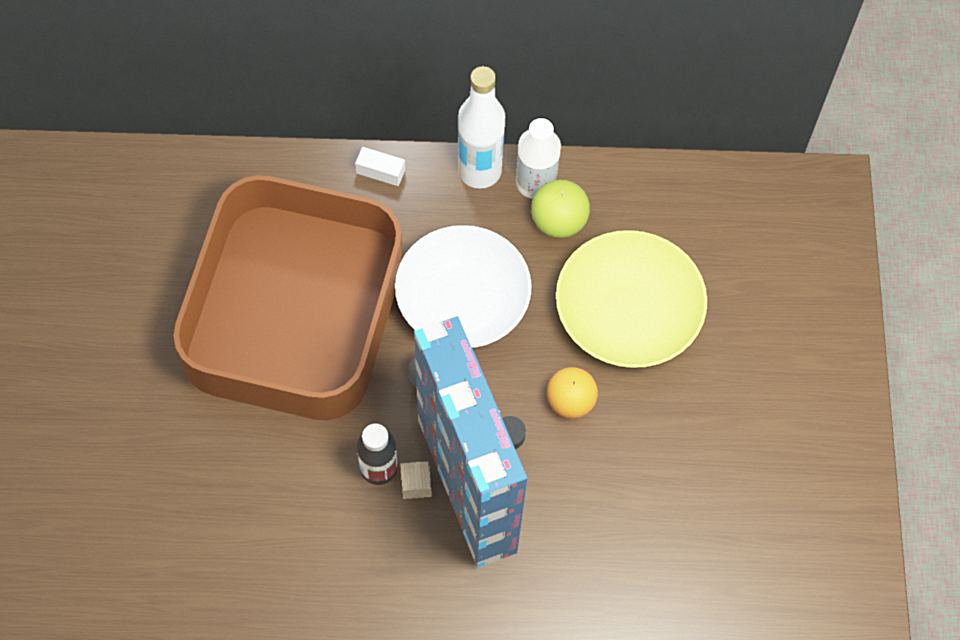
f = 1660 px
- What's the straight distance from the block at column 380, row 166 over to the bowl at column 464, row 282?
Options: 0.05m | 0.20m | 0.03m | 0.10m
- 0.20m
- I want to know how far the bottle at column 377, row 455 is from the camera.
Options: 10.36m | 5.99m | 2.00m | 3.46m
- 2.00m
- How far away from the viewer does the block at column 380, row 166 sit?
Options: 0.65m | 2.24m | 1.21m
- 2.24m
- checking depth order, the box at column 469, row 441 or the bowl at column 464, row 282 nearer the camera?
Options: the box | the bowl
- the box
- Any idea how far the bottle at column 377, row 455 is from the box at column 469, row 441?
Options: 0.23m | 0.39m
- 0.23m
